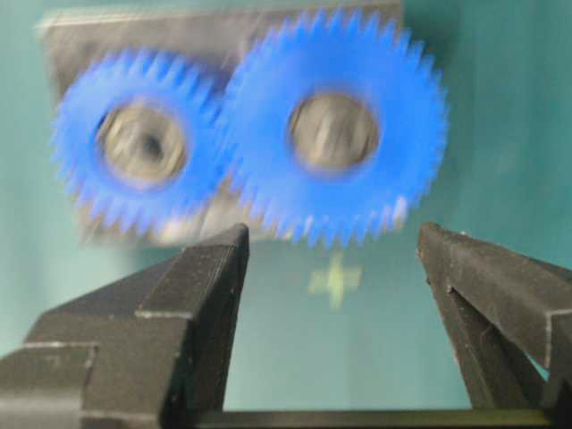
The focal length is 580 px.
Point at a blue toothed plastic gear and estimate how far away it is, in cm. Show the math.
Position in the image: (356, 58)
Endpoints: (232, 143), (445, 111)
Span in pixels = √((445 − 232)² + (143 − 111)²) = 215 px
Real span ≈ 7.9 cm
Distance from the camera = focal length × real span / span in pixels = 580 × 7.9 / 215 = 21.3 cm
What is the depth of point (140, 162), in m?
0.216
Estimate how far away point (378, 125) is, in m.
0.214
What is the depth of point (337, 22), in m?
0.202
